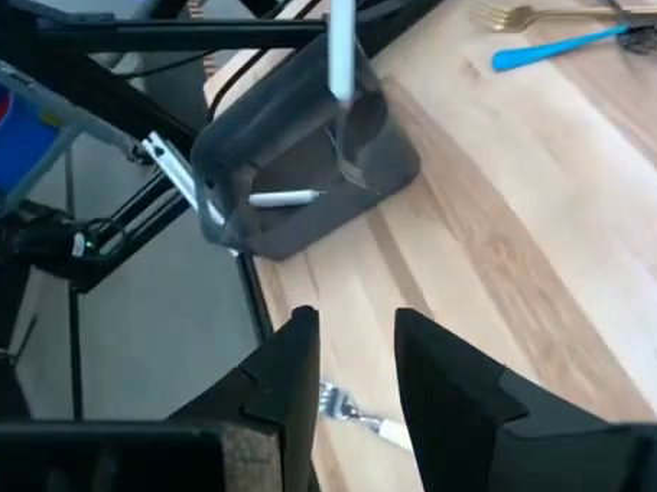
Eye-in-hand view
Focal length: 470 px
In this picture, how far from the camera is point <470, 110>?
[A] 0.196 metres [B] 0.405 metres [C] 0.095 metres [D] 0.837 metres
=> [B]
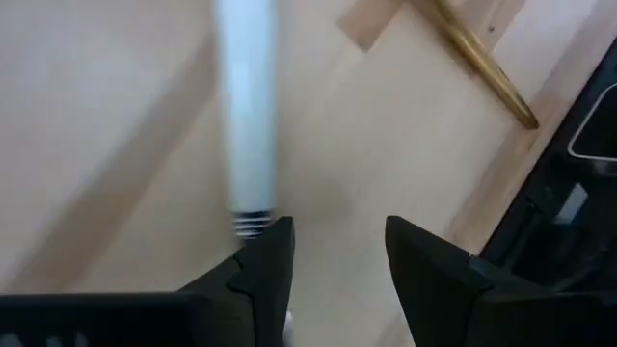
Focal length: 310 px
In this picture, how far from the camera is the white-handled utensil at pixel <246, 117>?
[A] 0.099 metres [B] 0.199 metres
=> [A]
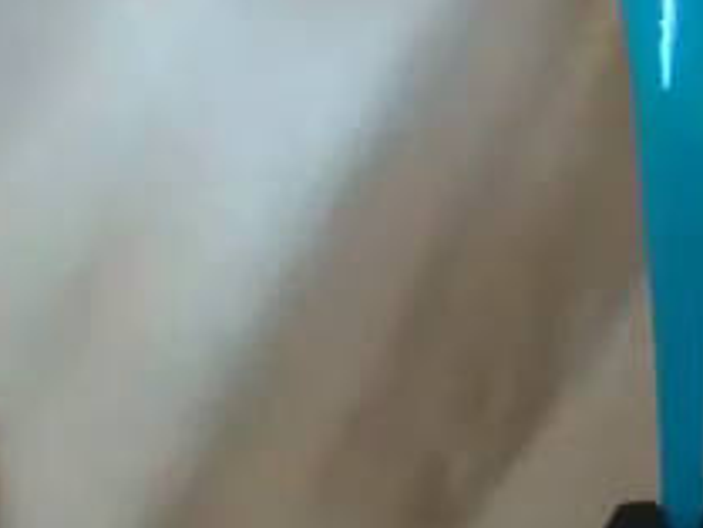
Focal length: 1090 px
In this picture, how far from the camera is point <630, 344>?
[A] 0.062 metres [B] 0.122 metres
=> [B]
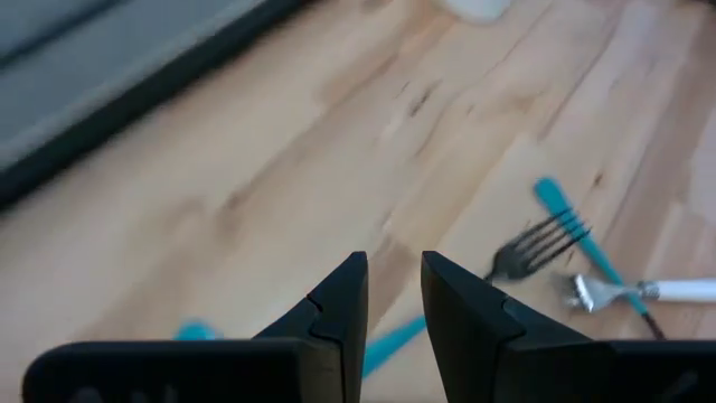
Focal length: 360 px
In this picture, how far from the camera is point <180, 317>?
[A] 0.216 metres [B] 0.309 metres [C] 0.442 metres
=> [A]
